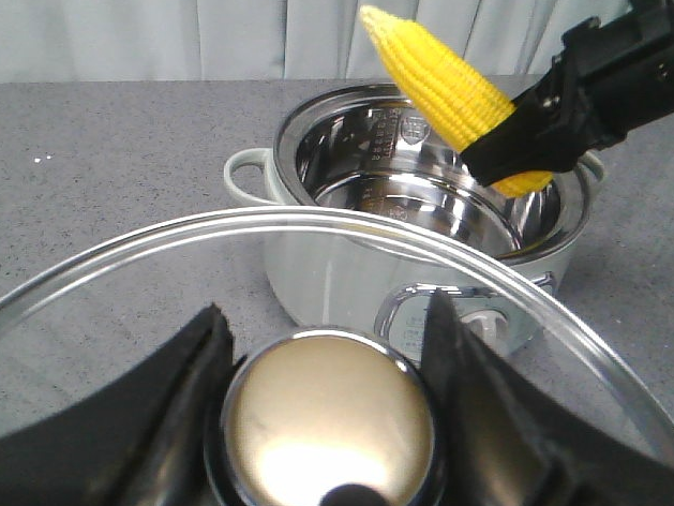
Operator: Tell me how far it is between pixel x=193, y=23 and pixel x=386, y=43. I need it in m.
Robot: Close to 0.399 metres.
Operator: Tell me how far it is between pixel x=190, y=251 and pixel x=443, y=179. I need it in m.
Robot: Close to 0.244 metres.
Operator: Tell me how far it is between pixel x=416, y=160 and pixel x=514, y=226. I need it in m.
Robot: Close to 0.111 metres.
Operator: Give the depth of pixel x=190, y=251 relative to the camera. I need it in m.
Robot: About 0.482 metres from the camera.
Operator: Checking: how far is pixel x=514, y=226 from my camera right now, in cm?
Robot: Around 44.8 centimetres.
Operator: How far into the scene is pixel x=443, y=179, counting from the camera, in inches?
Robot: I'd estimate 19.4 inches.
